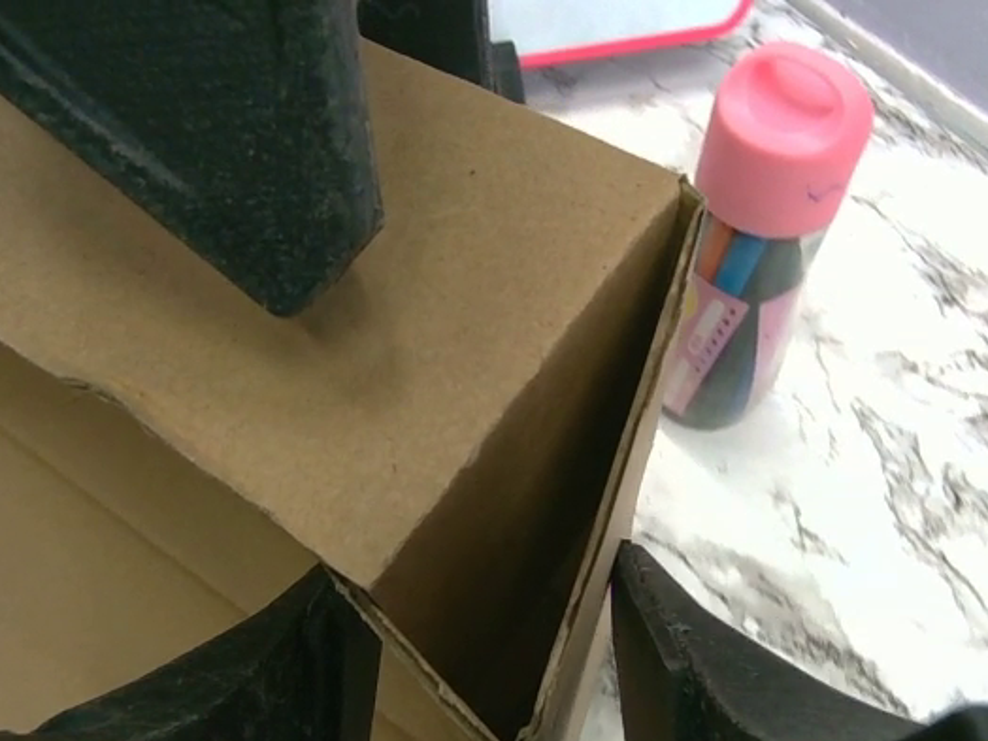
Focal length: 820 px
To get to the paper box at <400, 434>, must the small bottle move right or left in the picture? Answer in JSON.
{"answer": "left"}
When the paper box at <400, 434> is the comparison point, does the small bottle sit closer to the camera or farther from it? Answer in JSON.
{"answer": "farther"}
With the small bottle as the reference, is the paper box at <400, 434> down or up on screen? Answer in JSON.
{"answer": "down"}
